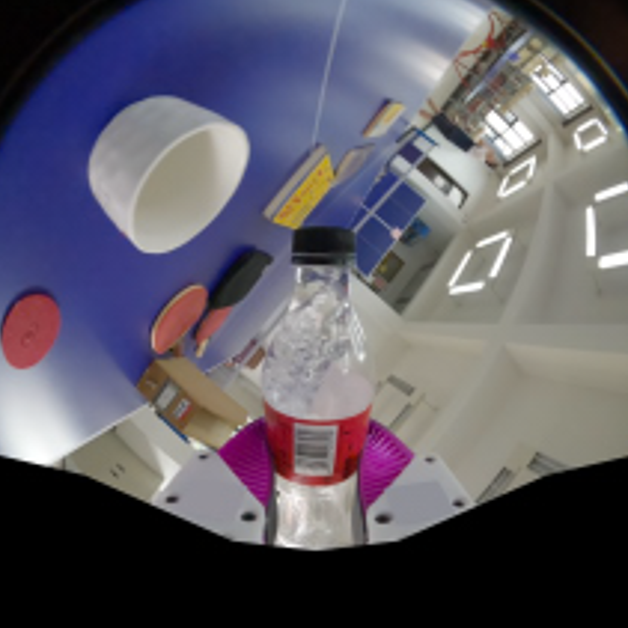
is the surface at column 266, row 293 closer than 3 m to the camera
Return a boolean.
true
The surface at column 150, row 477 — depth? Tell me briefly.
Approximately 1.96 m.
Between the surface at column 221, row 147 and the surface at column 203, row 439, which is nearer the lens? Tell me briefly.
Should be the surface at column 221, row 147.
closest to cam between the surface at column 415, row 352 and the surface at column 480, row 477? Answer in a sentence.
The surface at column 480, row 477 sits closer.
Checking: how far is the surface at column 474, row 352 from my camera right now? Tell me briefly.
About 3.54 m from the camera.
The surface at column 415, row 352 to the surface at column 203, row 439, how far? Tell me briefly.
~5.99 m
